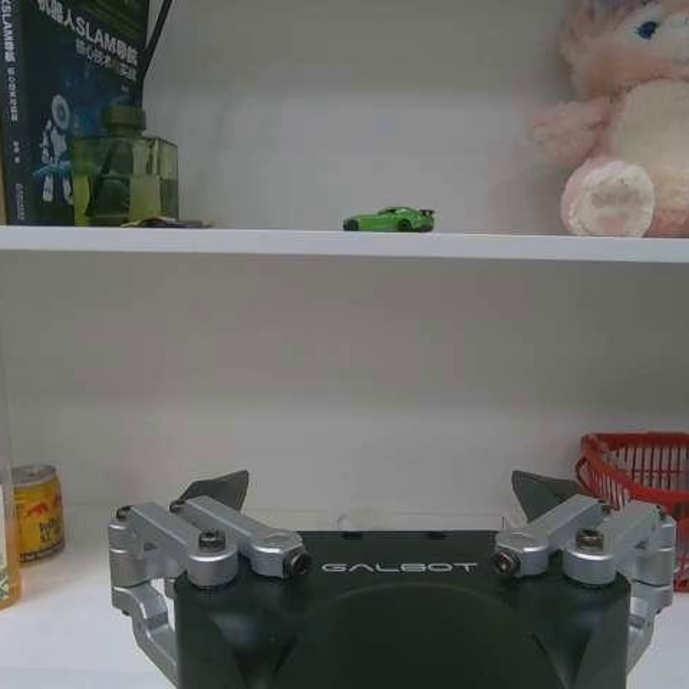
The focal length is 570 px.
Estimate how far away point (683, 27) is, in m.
0.517
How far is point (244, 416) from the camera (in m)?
0.713
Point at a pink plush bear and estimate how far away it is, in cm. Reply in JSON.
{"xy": [661, 122], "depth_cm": 52.3}
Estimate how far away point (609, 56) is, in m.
0.552
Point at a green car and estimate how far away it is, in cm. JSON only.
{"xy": [399, 218], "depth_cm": 48.5}
